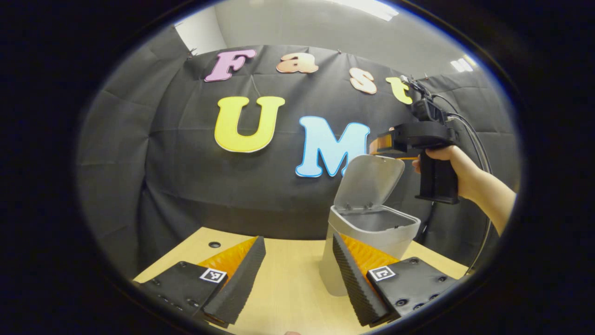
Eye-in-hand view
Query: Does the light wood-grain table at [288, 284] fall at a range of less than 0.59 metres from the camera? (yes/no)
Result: yes
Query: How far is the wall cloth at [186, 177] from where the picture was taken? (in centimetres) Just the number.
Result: 58.2
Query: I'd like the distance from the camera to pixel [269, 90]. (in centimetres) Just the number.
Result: 61.9
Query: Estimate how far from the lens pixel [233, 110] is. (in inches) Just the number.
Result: 23.5
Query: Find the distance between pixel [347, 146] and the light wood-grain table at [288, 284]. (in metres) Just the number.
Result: 0.664
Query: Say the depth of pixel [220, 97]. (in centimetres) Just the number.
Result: 59.2
